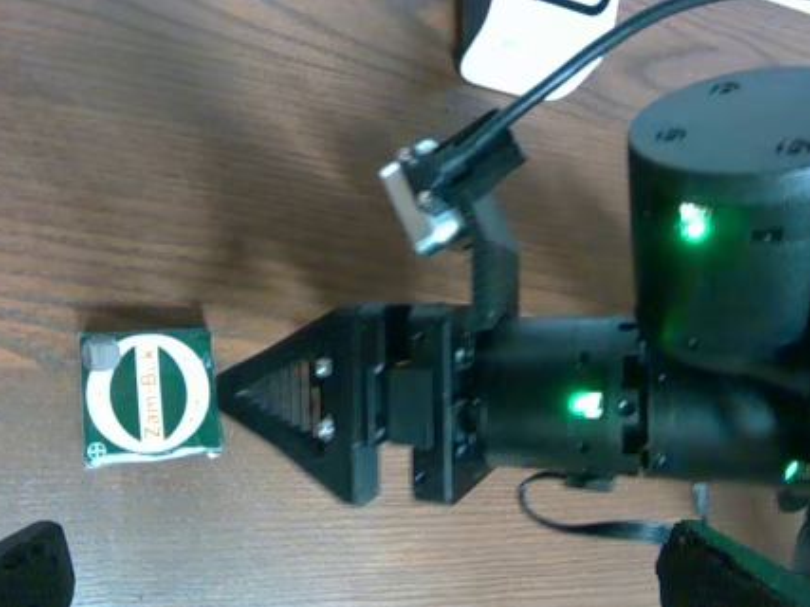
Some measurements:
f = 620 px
fingers to the small green box at (150, 406) how far
(Unit: mm)
221

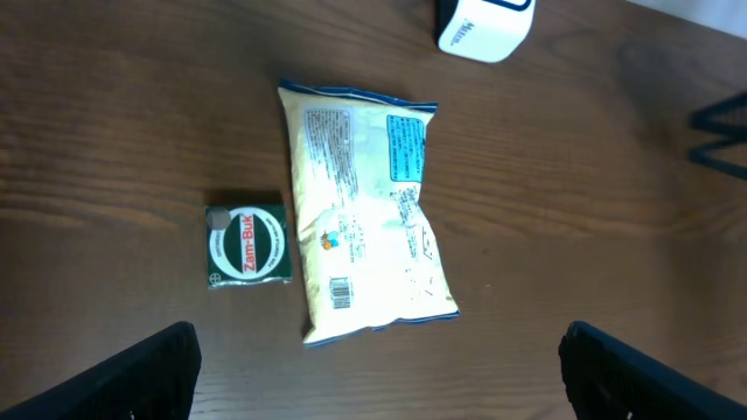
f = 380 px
fingers to the packet at (375, 278) how far
(Unit: mm)
209

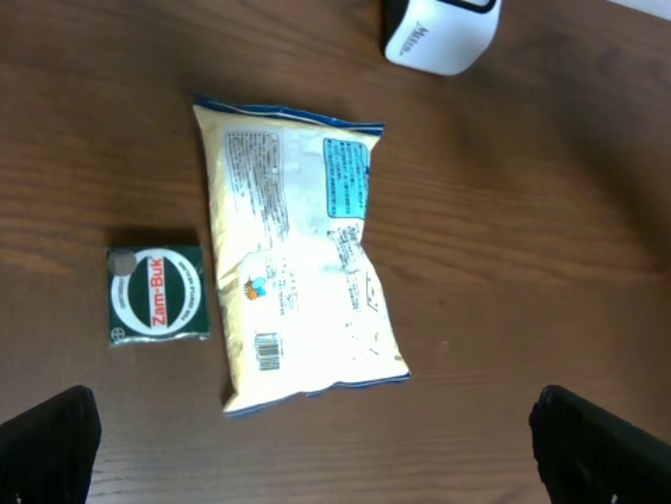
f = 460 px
fingers to the small green square Zam-Buk tin at (157, 273) how far
(Unit: mm)
224

